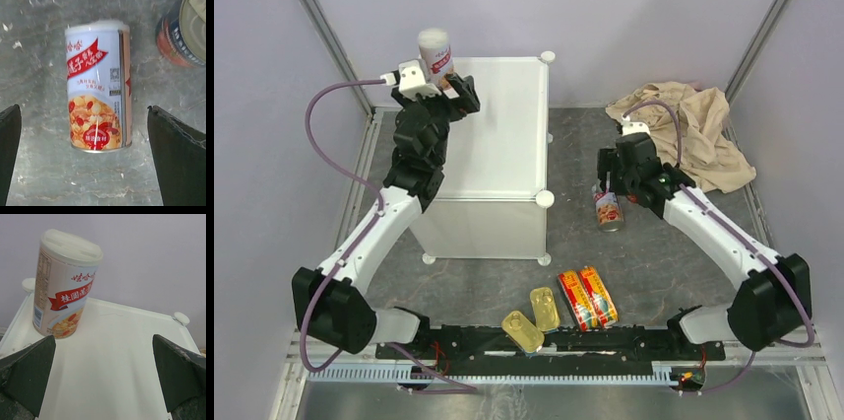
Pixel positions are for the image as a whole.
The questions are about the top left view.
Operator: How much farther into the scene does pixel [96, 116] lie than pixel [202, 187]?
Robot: Compared with pixel [202, 187], pixel [96, 116] is farther from the lens by 16.3 cm.
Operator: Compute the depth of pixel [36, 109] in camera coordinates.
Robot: From the lens, pixel [36, 109] is about 31.4 cm away.
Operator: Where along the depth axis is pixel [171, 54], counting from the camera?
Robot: The z-distance from the camera to pixel [171, 54] is 26.0 cm.
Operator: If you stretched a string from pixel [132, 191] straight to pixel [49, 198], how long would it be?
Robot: The distance from pixel [132, 191] to pixel [49, 198] is 10.1 cm.
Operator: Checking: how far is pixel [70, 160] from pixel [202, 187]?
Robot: The actual distance between pixel [70, 160] and pixel [202, 187] is close to 25.0 cm.
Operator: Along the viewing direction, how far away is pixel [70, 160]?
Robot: The camera depth at pixel [70, 160] is 32.1 cm.
